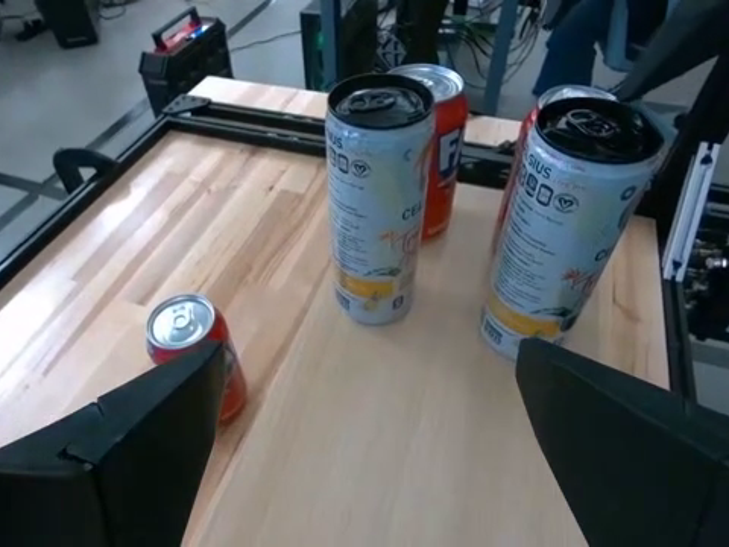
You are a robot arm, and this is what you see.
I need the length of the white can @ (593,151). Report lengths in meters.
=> 0.156 m.
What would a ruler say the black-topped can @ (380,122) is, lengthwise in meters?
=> 0.157 m.
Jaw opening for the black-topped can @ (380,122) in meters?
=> 0.052 m.
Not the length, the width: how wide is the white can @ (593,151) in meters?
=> 0.056 m.
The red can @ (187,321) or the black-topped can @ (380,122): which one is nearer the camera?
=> The black-topped can.
